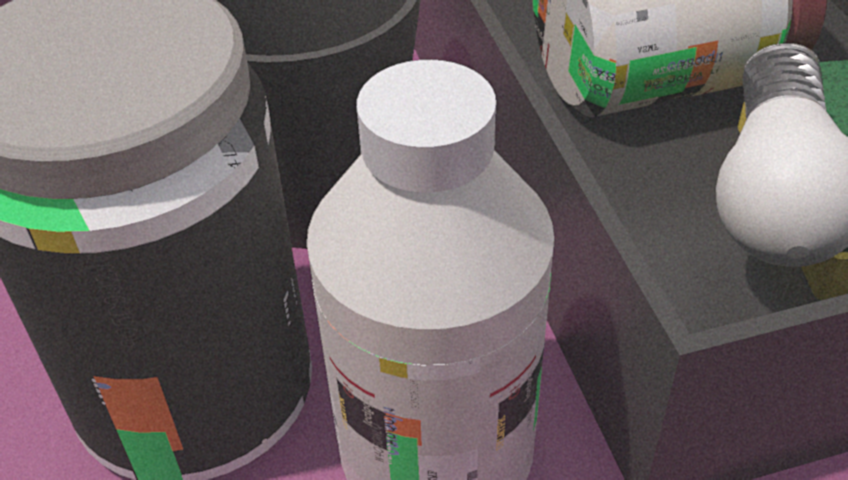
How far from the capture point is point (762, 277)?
356mm

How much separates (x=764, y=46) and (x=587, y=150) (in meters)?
0.077

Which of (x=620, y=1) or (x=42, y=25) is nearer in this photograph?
(x=42, y=25)

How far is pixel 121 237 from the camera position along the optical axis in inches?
8.95

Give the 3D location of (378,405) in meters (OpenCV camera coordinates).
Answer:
(-0.011, 0.042, 0.255)

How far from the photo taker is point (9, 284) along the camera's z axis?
0.828 ft

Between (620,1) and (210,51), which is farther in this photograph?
(620,1)

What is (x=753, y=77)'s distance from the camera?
34.1 cm

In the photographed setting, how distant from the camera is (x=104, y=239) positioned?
8.93 inches

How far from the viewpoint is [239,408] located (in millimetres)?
287

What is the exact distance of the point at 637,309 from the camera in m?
0.264

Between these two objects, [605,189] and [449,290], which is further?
[605,189]

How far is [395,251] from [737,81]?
22.6cm

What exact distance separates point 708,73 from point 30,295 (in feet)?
0.848

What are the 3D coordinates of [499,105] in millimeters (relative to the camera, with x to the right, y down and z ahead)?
(26, -46, 347)

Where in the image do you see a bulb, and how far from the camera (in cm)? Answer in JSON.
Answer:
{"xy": [786, 164], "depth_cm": 29.9}

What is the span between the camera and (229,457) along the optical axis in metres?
0.299

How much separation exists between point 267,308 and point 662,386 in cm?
10.6
